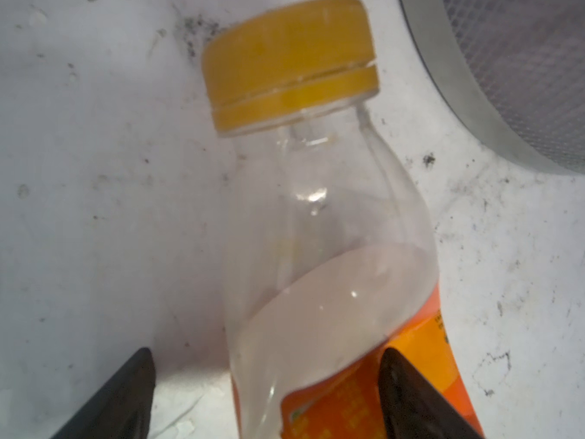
The picture puts the spot at pixel (535, 343) at a depth of 7 in.
Of the spot at pixel (528, 367) and the spot at pixel (216, 378), the one nearer the lens is the spot at pixel (216, 378).
The camera depth at the spot at pixel (513, 110) is 4 in.
The camera depth at the spot at pixel (56, 23) is 3 in.
